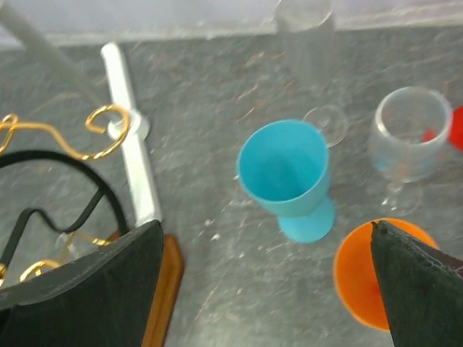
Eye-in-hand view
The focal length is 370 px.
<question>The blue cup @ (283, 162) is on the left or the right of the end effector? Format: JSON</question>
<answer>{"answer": "right"}</answer>
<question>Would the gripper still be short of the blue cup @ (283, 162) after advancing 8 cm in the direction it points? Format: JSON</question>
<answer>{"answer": true}</answer>
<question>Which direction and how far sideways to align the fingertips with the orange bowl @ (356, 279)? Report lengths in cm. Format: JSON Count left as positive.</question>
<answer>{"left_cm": -7.2}</answer>
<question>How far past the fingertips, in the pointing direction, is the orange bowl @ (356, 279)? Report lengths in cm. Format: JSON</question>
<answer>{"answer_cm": 4.9}</answer>
